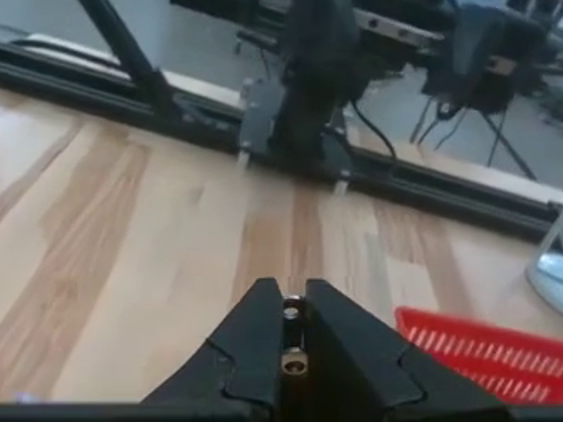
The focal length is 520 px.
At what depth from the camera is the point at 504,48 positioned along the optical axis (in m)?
0.34

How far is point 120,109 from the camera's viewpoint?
0.53 meters

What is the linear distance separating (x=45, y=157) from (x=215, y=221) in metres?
0.16

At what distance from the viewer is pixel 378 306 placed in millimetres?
425

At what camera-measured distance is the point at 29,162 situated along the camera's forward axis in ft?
1.42

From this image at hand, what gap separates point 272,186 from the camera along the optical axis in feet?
1.73

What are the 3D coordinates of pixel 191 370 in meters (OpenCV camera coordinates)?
(-0.012, 0.021, 0.066)

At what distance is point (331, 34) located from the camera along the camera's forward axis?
288mm

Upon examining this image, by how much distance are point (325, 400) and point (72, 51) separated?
620 millimetres

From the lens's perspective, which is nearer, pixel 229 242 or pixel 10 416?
pixel 10 416

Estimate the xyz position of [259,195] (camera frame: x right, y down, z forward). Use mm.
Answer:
(-22, -15, 505)

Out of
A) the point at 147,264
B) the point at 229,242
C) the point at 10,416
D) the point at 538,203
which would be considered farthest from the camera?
the point at 538,203

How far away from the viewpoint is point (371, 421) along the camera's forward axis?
0.06 m

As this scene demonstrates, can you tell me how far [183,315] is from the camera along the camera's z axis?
351 mm

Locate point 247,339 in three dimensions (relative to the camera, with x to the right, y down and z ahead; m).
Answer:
(-0.005, 0.019, 0.076)

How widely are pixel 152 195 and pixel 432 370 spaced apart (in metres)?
0.41

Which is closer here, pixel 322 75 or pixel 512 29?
pixel 512 29

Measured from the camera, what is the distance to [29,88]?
0.52m

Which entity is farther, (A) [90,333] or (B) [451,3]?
(B) [451,3]

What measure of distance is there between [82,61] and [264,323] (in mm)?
598

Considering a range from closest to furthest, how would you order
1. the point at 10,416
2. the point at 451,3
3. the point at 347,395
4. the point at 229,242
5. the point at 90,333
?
1. the point at 10,416
2. the point at 347,395
3. the point at 90,333
4. the point at 451,3
5. the point at 229,242

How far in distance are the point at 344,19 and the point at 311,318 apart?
22.7cm

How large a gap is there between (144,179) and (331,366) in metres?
0.41
